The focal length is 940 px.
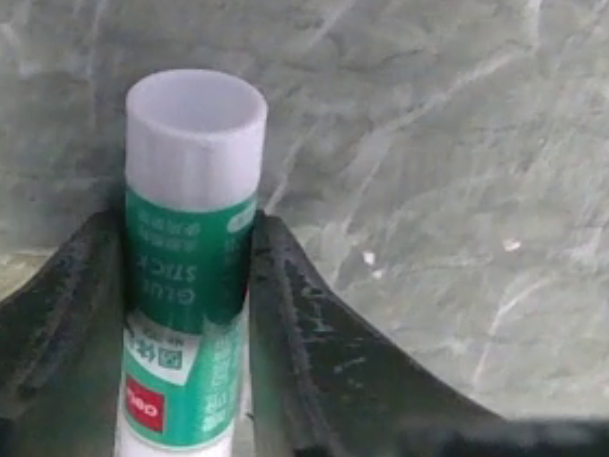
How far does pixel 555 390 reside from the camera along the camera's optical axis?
20.0 centimetres

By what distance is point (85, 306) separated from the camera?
0.102 m

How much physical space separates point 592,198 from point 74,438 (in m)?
0.120

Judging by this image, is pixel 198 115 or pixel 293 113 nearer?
pixel 198 115

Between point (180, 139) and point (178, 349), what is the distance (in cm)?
3.5

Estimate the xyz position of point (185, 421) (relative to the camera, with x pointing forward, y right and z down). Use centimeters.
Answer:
(14.8, -1.9, 3.0)

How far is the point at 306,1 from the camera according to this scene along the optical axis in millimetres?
134

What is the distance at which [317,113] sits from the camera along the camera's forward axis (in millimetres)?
146

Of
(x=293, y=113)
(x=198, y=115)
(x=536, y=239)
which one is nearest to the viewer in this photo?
(x=198, y=115)

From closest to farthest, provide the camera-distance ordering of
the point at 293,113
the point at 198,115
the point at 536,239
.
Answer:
the point at 198,115 < the point at 293,113 < the point at 536,239

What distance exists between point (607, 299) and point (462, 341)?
29 mm

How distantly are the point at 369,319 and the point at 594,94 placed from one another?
0.056m

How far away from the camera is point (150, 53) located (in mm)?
134

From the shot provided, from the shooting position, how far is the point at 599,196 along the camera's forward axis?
0.558 ft

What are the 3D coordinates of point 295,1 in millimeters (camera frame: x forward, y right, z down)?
(134, -1, -33)

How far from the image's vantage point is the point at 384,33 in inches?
5.52

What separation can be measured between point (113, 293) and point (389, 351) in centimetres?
3.3

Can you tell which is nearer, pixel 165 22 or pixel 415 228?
pixel 165 22

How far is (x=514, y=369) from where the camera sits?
0.635ft

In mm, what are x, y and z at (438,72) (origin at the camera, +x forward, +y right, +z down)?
(147, 21, -25)

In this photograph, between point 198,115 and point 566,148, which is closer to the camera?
point 198,115

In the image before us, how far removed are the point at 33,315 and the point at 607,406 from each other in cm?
14.5

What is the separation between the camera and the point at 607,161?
166 millimetres
